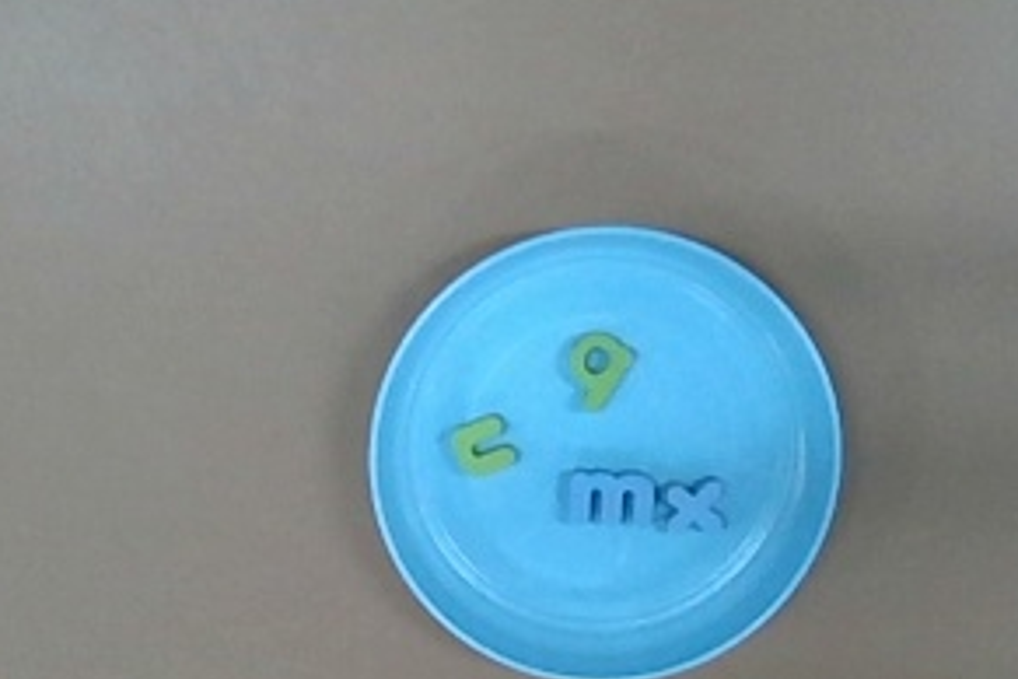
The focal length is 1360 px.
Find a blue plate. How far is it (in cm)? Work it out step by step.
Position in the image: (610, 411)
Endpoints: (441, 620), (770, 291)
Size in the image = √((770 - 441)² + (620 - 291)²) = 465 px
Physical size ≈ 20.1 cm
Distance = focal length × physical size / size in the image = 1360 × 20.1 / 465 = 58.8 cm
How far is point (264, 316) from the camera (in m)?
0.59
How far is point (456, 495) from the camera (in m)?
0.60
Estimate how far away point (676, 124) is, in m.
0.58
